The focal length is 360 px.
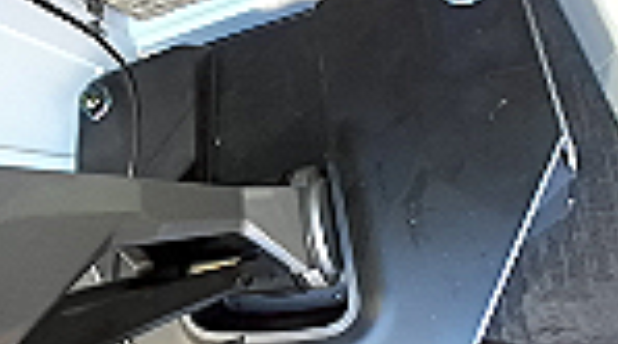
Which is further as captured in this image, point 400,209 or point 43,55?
point 43,55

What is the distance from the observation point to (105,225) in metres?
0.152

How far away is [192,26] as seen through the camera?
2.533 ft

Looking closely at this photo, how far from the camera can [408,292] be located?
0.369 metres

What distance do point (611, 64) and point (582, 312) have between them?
1.210 ft

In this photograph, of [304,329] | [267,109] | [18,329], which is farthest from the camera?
[267,109]

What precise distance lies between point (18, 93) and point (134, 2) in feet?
0.967

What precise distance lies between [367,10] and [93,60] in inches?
21.20

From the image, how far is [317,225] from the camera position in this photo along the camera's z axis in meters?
0.330

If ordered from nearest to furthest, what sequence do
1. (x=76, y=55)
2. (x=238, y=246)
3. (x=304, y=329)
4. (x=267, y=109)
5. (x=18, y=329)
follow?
(x=18, y=329), (x=238, y=246), (x=304, y=329), (x=267, y=109), (x=76, y=55)

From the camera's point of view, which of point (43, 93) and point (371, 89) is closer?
point (371, 89)

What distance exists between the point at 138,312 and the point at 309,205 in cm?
18.4

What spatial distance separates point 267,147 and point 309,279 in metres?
0.209

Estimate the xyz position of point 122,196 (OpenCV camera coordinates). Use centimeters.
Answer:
(-8.5, 1.1, 16.3)

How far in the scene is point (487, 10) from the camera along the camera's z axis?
0.400m

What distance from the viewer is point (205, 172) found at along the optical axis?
0.496 metres

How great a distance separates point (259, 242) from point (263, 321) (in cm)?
19.6

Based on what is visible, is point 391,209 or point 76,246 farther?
point 391,209

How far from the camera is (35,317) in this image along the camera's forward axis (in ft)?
0.393

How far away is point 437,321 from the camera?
1.163 ft

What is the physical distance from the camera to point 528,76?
0.375 m

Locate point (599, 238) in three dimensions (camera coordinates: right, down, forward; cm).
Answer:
(44.7, 10.2, 56.1)

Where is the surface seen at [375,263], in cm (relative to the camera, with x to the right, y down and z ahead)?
(7.1, 9.8, 38.6)
